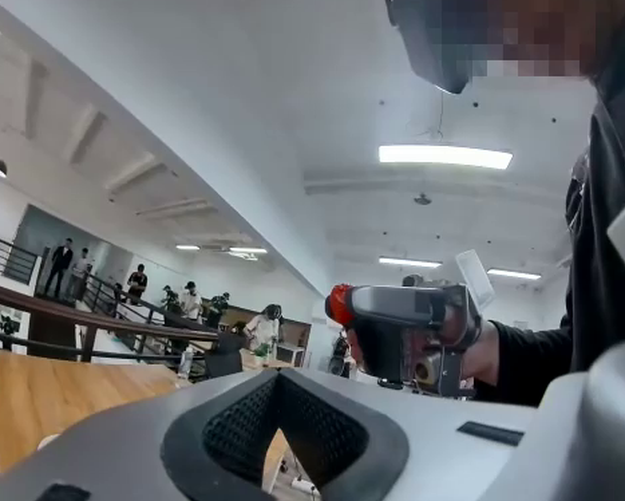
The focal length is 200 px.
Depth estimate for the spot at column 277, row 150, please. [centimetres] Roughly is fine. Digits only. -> 248
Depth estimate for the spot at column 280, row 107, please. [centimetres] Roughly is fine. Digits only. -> 221
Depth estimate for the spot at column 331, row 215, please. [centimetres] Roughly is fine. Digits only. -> 389
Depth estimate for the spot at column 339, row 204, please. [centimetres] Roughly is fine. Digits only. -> 358
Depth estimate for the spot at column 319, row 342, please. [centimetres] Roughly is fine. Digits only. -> 470
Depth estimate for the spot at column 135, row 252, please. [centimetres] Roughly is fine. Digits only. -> 494
